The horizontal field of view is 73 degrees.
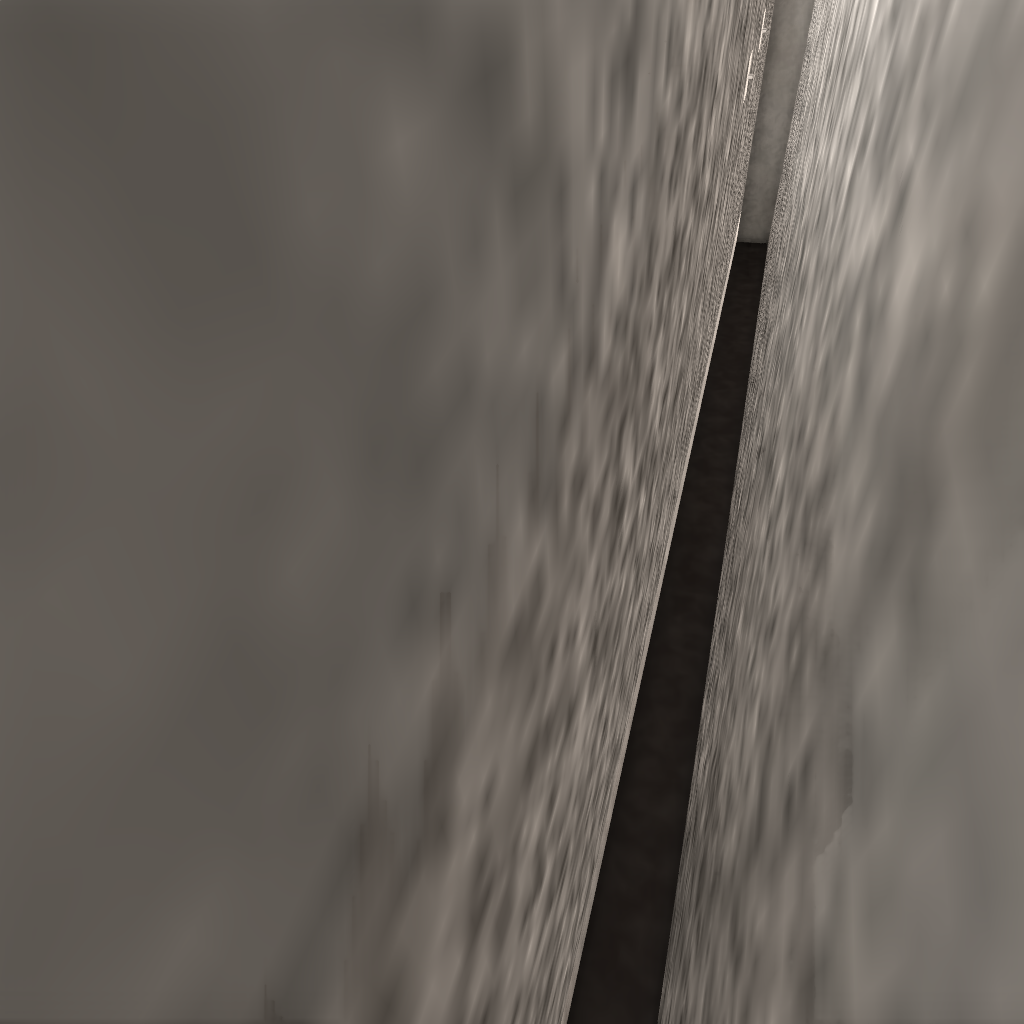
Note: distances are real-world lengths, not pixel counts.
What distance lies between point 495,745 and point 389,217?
21.2 centimetres

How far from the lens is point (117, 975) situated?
93mm

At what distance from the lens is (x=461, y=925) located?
0.903ft

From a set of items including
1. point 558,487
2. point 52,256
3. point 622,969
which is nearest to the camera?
point 52,256

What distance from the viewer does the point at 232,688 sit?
4.19 inches

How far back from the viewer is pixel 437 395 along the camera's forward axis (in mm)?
163

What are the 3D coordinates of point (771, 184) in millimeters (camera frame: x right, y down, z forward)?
(964, -1217, 2582)

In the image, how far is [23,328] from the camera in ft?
0.216

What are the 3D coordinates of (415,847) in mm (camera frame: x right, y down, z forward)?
(-28, 98, 204)

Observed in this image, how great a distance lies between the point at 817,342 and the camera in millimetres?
497

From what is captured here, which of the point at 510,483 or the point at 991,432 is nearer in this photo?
the point at 991,432

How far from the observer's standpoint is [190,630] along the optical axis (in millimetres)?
95

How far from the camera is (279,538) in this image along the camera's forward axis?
11.2 centimetres

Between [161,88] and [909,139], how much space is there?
322mm

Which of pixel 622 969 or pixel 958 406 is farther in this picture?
pixel 622 969

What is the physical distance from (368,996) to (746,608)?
0.586 m

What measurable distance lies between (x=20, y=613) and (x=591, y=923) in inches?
46.33

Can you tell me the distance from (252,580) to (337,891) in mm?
90

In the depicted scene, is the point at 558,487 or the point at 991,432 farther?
the point at 558,487

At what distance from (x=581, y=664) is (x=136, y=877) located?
40.8cm

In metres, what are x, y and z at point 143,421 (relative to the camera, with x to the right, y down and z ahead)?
(-0.043, -0.011, 0.081)

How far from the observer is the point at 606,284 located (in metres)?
0.338

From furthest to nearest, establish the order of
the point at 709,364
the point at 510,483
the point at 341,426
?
the point at 709,364 > the point at 510,483 > the point at 341,426
